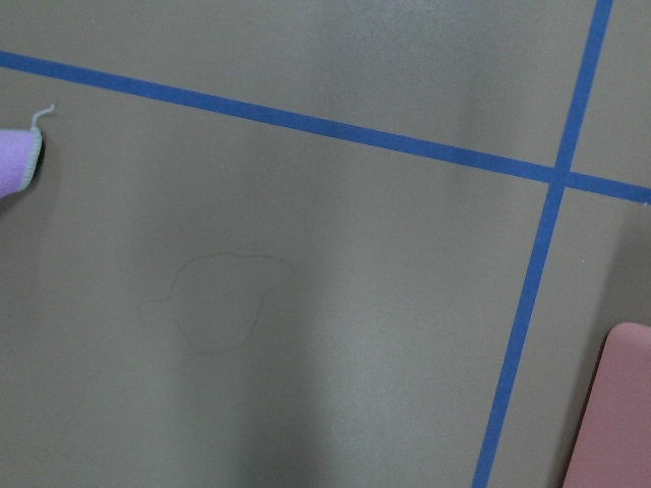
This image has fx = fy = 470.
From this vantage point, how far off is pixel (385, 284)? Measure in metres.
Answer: 0.304
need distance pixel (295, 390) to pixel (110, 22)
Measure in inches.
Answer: 10.5
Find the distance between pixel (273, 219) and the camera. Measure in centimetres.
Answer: 30.5
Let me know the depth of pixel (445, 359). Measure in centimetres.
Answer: 30.6
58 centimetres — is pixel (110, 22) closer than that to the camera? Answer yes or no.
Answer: Yes.
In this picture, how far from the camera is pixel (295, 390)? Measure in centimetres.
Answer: 31.3
